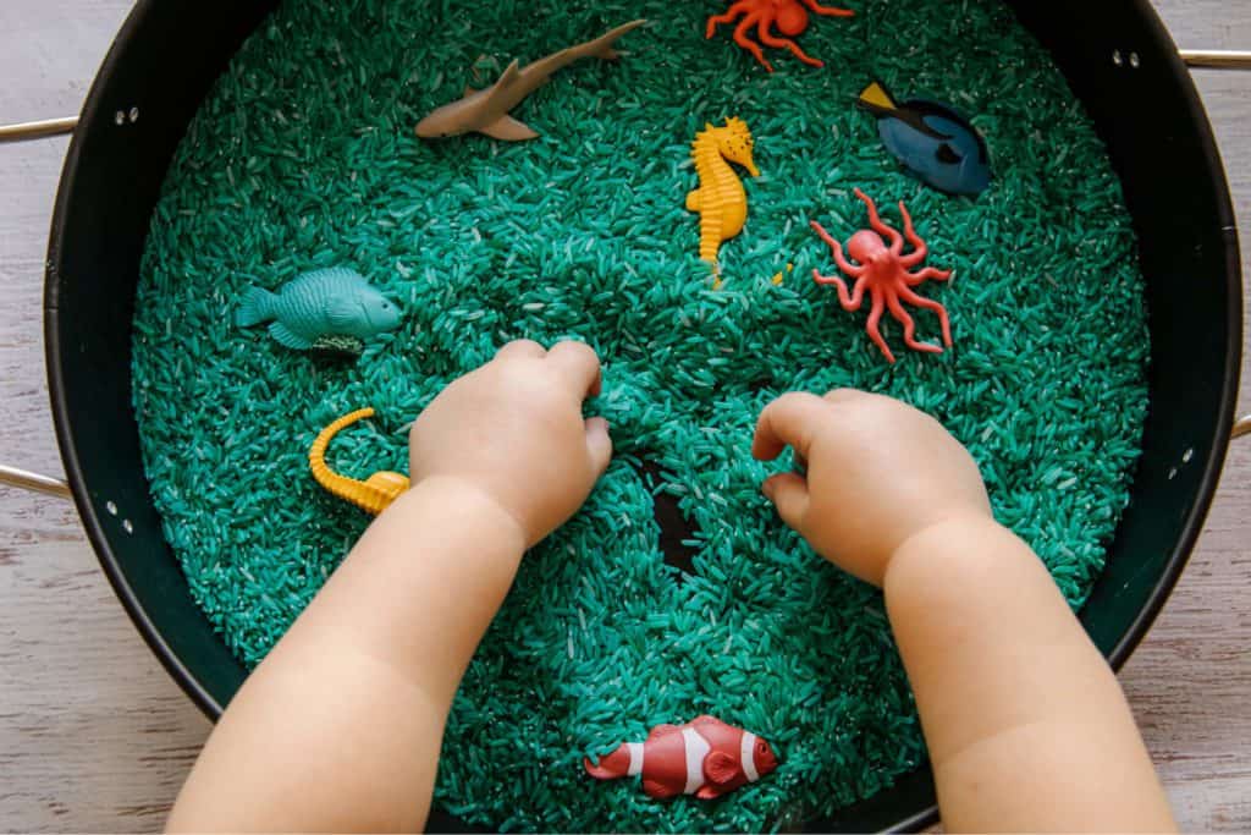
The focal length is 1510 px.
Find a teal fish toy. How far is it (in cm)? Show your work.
Pixel: (320, 309)
Opposite edges: (236, 314), (398, 307)
Apparent span = √((398 − 236)² + (314 − 307)²) = 162 px
Real span ≈ 5.1 cm
Distance from the camera = focal length × real span / apparent span = 1510 × 5.1 / 162 = 47.5 cm
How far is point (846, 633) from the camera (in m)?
0.467
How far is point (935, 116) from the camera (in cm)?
49.2
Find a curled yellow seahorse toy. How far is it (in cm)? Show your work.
Pixel: (720, 186)
Opposite edges: (716, 284), (726, 119)
Apparent span = √((726 − 716)² + (284 − 119)²) = 165 px
Real span ≈ 5.3 cm
Distance from the camera = focal length × real span / apparent span = 1510 × 5.3 / 165 = 48.5 cm
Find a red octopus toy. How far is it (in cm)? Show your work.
Pixel: (885, 276)
Opposite edges: (855, 190), (933, 353)
Apparent span = √((933 − 855)² + (353 − 190)²) = 181 px
Real span ≈ 5.7 cm
Distance from the camera = focal length × real span / apparent span = 1510 × 5.7 / 181 = 47.6 cm
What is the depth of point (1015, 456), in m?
0.475
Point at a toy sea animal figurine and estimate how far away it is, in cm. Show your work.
Pixel: (512, 93)
Opposite edges: (424, 138), (644, 20)
Apparent span = √((644 − 424)² + (138 − 20)²) = 250 px
Real span ≈ 8.1 cm
Distance from the camera = focal length × real span / apparent span = 1510 × 8.1 / 250 = 48.9 cm
